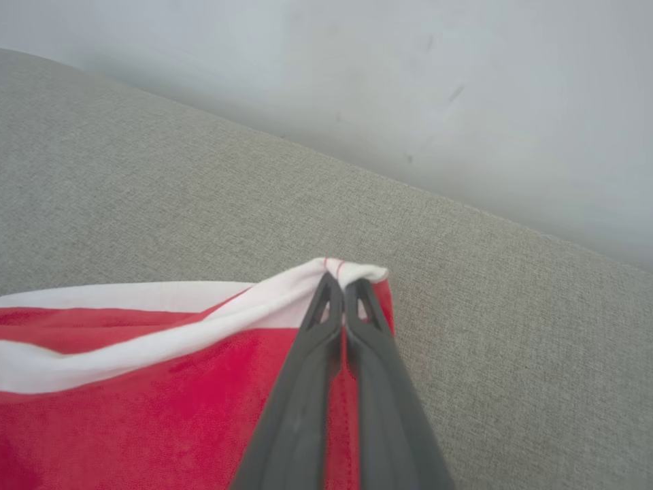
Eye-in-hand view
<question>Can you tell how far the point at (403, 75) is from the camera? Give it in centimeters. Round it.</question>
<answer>31</answer>
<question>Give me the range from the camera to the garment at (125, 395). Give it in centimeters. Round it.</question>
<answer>15</answer>
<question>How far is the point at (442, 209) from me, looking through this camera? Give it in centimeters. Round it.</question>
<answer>22</answer>
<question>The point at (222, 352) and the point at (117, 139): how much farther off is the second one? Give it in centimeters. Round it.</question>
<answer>12</answer>
